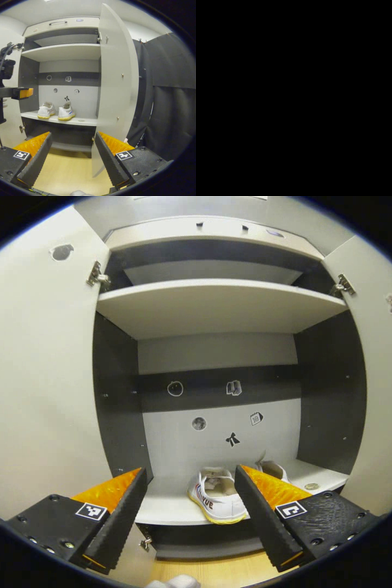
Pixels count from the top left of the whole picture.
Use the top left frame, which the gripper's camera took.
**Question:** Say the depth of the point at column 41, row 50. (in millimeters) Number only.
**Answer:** 298

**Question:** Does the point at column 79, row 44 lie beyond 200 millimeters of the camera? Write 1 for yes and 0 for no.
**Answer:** 1

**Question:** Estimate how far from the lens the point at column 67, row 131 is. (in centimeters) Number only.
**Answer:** 53.7

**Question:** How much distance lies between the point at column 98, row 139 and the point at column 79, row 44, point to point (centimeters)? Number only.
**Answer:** 40.4

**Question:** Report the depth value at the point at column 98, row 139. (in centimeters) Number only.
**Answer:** 13.0

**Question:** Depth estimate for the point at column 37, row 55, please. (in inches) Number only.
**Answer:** 13.8

